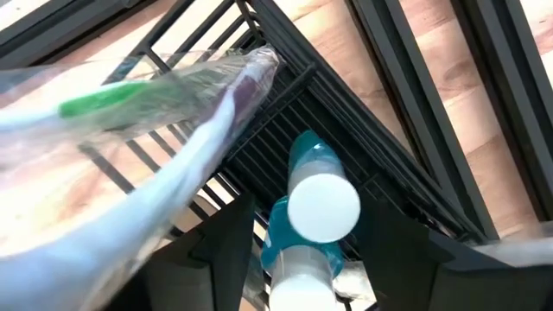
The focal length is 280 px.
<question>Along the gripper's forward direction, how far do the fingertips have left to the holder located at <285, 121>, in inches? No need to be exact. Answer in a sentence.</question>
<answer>The remaining forward travel before the fingers are even with the holder located at <285, 121> is 3 inches.</answer>
